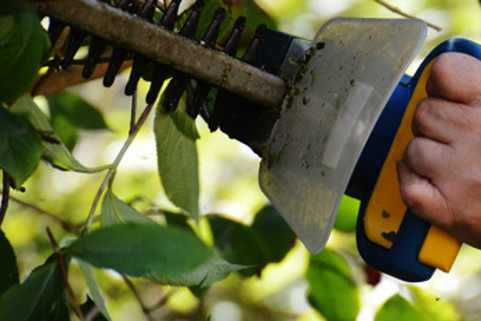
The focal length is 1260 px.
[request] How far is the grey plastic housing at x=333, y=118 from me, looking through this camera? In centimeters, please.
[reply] Somewhere near 65.4 centimeters.
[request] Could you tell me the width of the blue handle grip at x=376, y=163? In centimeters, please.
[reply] Just about 5.2 centimeters.
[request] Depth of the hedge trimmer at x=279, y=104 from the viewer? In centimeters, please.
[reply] Around 68.3 centimeters.
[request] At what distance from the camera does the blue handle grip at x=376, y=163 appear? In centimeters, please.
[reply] About 69.1 centimeters.
